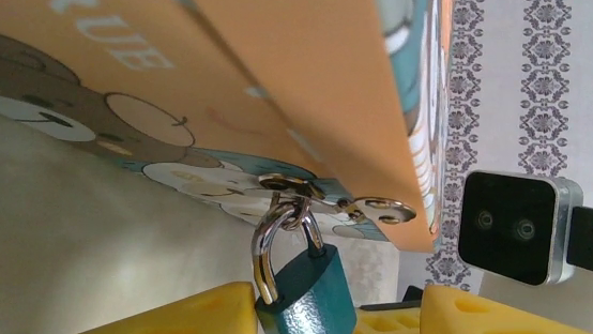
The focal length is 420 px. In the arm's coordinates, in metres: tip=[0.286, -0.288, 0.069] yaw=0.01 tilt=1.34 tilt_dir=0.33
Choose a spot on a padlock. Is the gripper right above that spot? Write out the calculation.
Padlock: pixel (305, 308)
Spot straight below the gripper: (310, 302)
Gap right in the picture ≈ -0.002 m
Gap up in the picture ≈ -0.001 m
Picture right, in the arm's axes = (cos(yaw), sin(yaw)) = (cos(0.01), sin(0.01)) = (1.000, 0.010)
Picture up, in the arm's axes = (-sin(yaw), cos(yaw)) = (-0.010, 1.000)
Move = gap right × picture right + gap up × picture up = -0.002 × (1.000, 0.010) + (-0.001) × (-0.010, 1.000) = (-0.002, -0.001) m
New position = tip + move = (0.286, -0.288) + (-0.002, -0.001) = (0.284, -0.289) m
Length of the move = √((-0.002)² + (-0.001)²) = 0.002 m
Lined up (within 0.02 m)? 0.002 < 0.02, so yes
